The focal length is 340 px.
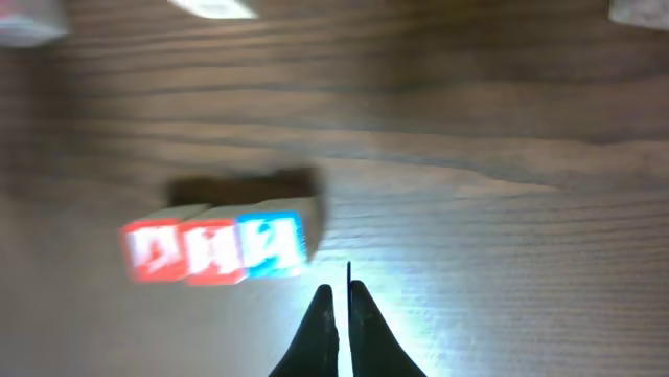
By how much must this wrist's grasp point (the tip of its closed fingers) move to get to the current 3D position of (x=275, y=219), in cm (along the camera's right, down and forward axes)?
(-2.4, -2.1, 5.4)

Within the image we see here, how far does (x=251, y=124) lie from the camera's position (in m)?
0.174

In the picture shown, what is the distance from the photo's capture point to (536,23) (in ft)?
0.467

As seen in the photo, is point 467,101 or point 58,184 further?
point 58,184

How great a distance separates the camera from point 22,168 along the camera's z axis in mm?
208

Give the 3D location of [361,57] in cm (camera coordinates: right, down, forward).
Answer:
(1.4, -6.1, 15.8)

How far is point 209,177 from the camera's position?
0.604 ft

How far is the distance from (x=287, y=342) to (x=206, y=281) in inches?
2.59

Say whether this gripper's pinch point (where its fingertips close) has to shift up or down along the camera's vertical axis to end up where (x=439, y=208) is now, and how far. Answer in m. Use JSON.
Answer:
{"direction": "up", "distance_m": 0.024}

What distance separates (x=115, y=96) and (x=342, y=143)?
0.130 meters

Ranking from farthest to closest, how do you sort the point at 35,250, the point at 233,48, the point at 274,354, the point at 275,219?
the point at 35,250 > the point at 274,354 > the point at 233,48 > the point at 275,219

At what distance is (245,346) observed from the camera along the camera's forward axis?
0.200m

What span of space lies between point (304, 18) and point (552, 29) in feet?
0.355

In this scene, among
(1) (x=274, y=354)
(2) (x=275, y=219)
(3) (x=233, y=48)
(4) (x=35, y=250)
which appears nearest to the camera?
(2) (x=275, y=219)

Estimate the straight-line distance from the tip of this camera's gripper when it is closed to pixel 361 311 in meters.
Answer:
0.023

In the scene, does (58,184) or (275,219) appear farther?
(58,184)

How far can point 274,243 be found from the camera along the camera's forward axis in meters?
0.150

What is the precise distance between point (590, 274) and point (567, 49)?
4.02 inches

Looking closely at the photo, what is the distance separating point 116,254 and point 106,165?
55mm

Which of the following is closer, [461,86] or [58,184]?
[461,86]

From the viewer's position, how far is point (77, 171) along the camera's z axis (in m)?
0.200

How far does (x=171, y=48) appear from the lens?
0.175 meters

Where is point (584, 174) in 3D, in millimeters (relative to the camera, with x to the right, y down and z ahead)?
(113, -6, 149)

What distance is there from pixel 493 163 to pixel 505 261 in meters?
0.048

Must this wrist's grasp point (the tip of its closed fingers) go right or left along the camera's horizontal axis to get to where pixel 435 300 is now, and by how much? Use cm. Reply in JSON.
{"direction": "right", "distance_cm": 5.3}

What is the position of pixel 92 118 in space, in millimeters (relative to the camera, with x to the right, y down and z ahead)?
(-136, -39, 192)

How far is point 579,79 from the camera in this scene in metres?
0.143
